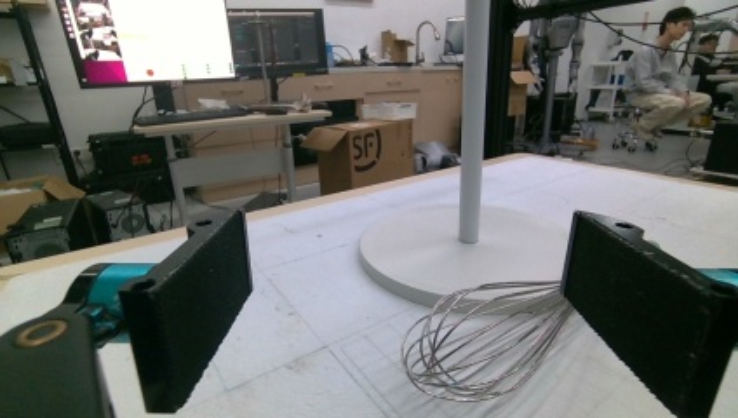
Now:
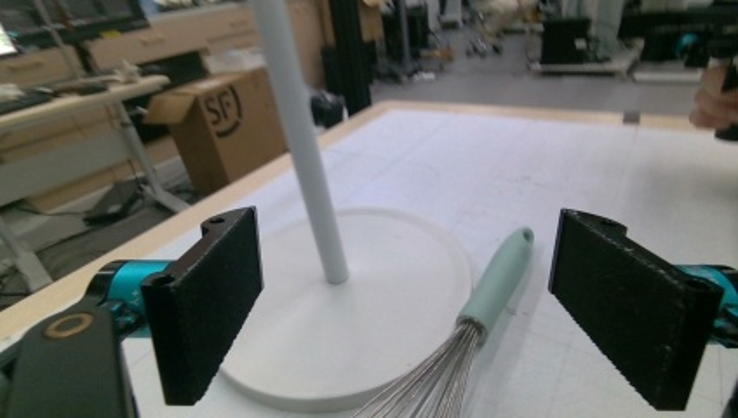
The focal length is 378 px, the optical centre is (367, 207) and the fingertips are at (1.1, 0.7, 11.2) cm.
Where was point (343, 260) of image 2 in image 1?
[477, 230]
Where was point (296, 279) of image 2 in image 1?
[432, 235]
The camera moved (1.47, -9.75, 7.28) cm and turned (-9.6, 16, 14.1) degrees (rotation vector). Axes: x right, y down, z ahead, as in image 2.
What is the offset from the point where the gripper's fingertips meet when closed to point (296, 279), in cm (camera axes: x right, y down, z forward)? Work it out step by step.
Same point in image 1: (432, 235)
Lens distortion: small
With the camera's turn undone = (432, 235) rotated by (9.6, -16, -14.1) degrees = (324, 168)
Parallax in y = 168 - 279 = -111 px
Pixels from centre = 168 - 207 = -39 px
Depth = (focal length · move down - pixels from centre · move ahead) / parallax = (378 · (-9.75) - (-39) · 7.28) / (-111) = (-3685.5 - (-283.92)) / (-111) = -3401.58 / (-111) = 30.6 cm
Right of the camera = (x - centre x) · depth / focal length = (296 - 367) · 30.6 / 378 = -5.7 cm
Down from the camera = (y - centre y) · depth / focal length = (279 - 207) · 30.6 / 378 = 5.8 cm
From the fingertips = (right, down, depth) - fingertips = (-5.7, 5.8, 30.6) - (1.1, 0.7, 11.2) = (-6.8, 5.1, 19.4) cm
Would the fingertips close on that exact spot? no
